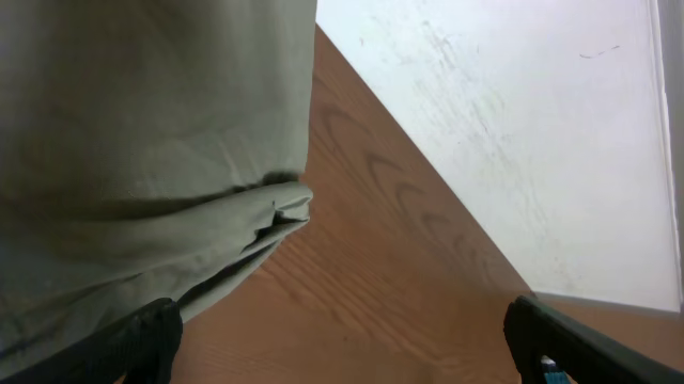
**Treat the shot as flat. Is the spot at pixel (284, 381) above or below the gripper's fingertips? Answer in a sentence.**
The spot at pixel (284, 381) appears below the gripper's fingertips in the shot.

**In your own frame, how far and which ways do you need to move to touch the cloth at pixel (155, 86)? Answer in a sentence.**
In the tool frame, the cloth is offset from the fingertips by 4.5 inches left, 1.5 inches up and 5.6 inches forward.

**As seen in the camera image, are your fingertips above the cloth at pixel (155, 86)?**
No.

